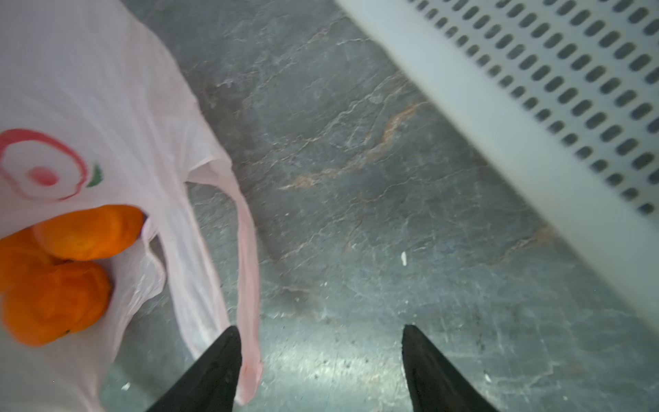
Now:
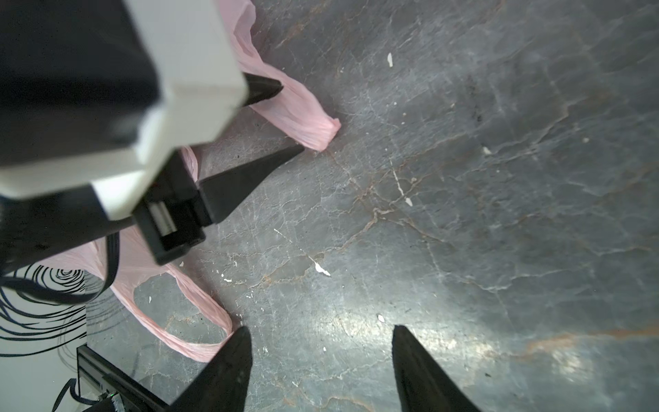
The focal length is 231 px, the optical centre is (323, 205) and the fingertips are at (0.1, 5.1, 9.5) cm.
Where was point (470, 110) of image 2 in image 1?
[475, 336]
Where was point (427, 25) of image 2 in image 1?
[441, 243]
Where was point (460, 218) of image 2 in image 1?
out of view
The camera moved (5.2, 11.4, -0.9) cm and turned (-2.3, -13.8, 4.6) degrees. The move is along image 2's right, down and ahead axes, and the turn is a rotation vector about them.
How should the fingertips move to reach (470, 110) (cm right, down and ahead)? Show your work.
In image 1: (475, 336)
Lens distortion: small
Without the rotation = (475, 336) rotated by (2.3, 13.8, -4.6) degrees = (580, 335)
Parallax in y = 335 - 110 = 225 px
Pixels from centre = 335 - 205 = 130 px
Depth = (focal length × move down - pixels from centre × move ahead) / parallax = (231 × 11.4 - 130 × (-0.9)) / 225 = (2633.4 - (-117)) / 225 = 2750.4 / 225 = 12.2 cm
Right of the camera ≈ 7.8 cm
Down from the camera ≈ -4.7 cm
Offset = (right, down, depth) - fingertips = (7.8, -4.7, 12.2) - (0.1, 5.1, 9.5) = (7.7, -9.8, 2.7) cm
Is that point where the fingertips would close? no
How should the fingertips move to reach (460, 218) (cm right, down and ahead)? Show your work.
In image 1: out of view, so can't triangulate
Estimated depth ≈ 13.4 cm
Right of the camera = (x - centre x) × depth / focal length = (460 - 323) × 13.4 / 231 = 7.9 cm
Down from the camera = (y - centre y) × depth / focal length = (218 - 205) × 13.4 / 231 = 0.8 cm
Offset = (right, down, depth) - fingertips = (7.9, 0.8, 13.4) - (0.1, 5.1, 9.5) = (7.8, -4.3, 3.9) cm
Is that point where the fingertips would close? no
